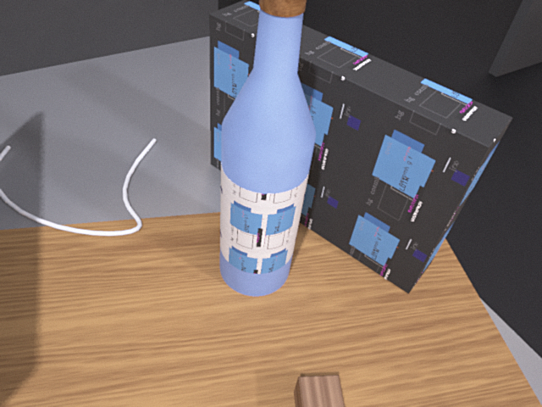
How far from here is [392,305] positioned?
0.483 metres

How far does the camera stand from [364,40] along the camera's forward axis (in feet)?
8.040

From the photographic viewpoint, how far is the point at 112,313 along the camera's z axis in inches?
17.66

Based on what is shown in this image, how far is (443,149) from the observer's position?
1.232ft

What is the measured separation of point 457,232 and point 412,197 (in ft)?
3.998

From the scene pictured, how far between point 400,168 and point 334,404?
0.684 feet

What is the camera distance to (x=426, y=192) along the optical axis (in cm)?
40.9

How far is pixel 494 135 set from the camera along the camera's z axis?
0.360 m

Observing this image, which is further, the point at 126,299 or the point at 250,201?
the point at 126,299

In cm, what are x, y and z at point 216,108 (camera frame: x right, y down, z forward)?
(-6.4, -11.1, 54.0)

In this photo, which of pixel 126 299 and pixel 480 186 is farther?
pixel 480 186

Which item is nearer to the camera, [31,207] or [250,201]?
[250,201]

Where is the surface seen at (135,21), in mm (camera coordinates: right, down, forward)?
(-226, -304, 768)

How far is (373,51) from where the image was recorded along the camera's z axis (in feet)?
7.785

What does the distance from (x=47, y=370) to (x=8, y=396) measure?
0.108 feet

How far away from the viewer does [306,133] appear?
0.350 meters

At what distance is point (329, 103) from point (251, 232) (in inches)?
5.52

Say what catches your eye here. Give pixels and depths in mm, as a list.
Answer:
- bottle (266, 158): 342 mm
- box (367, 145): 423 mm
